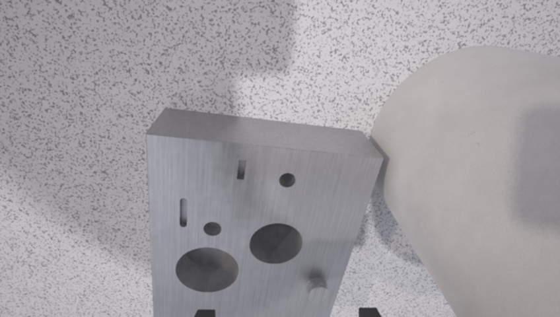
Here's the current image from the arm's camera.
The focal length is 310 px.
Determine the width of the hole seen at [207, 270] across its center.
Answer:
About 4 cm.
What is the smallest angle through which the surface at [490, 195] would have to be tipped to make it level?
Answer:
About 90°.
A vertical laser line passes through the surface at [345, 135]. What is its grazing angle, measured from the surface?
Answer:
About 0°.
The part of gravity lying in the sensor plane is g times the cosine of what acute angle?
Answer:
About 62°.
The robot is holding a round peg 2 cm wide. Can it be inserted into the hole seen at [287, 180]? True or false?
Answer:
False.
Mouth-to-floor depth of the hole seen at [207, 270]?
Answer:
About 2 cm.
